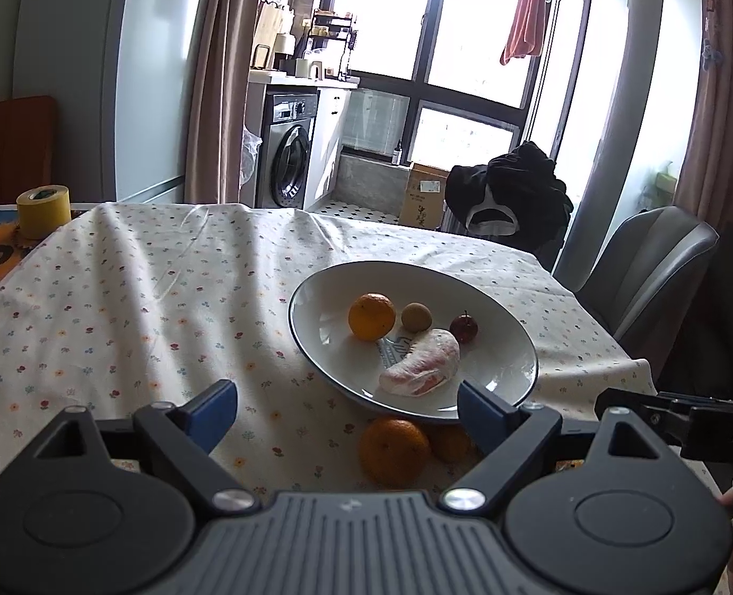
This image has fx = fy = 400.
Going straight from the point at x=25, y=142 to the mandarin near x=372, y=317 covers 1.031 meters.
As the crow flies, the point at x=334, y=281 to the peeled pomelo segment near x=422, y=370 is 0.118 meters.
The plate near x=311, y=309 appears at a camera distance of 0.317 meters.
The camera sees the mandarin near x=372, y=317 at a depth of 0.315 meters.
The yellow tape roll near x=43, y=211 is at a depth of 0.358 meters.
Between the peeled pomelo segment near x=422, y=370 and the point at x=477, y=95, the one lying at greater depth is the point at x=477, y=95.
